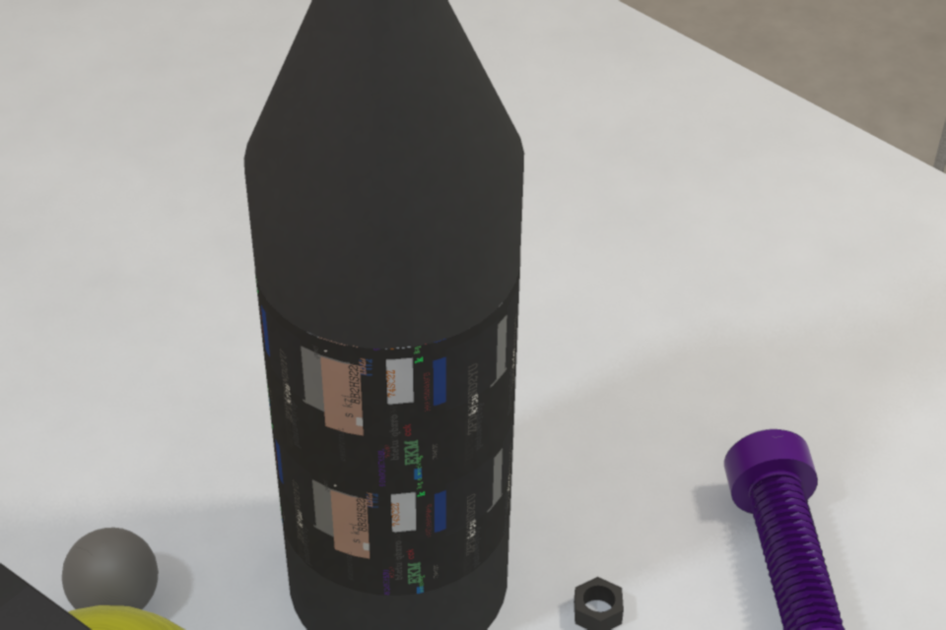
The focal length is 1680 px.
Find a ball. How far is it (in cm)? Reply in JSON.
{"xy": [109, 570], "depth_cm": 54.9}
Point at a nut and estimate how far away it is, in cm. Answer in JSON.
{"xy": [601, 594], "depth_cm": 57.5}
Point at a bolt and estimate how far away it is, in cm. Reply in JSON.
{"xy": [784, 524], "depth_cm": 57.2}
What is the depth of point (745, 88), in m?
0.79
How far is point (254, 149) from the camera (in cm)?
44.5
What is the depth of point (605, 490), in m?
0.61
